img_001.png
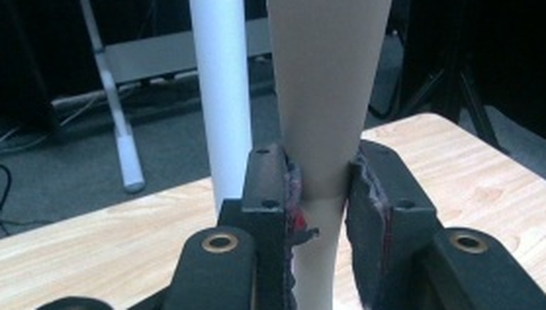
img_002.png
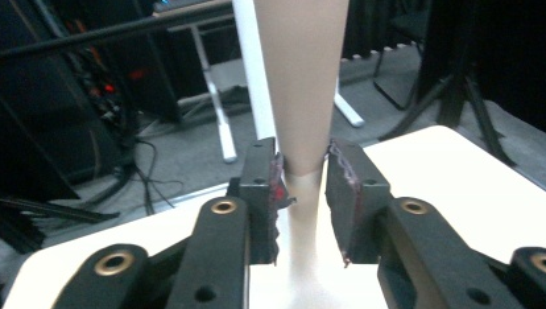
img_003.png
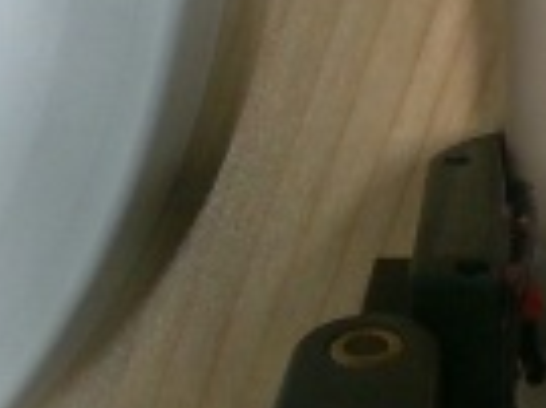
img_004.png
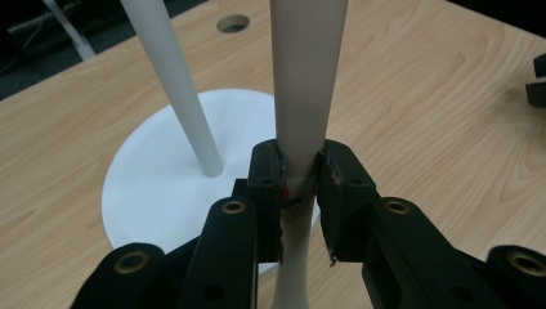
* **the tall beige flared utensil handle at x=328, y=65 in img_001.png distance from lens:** 0.08 meters
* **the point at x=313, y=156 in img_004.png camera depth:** 0.10 meters
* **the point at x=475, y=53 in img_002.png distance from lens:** 1.21 meters
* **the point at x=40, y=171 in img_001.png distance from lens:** 1.59 meters
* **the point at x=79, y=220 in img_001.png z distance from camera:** 0.48 meters
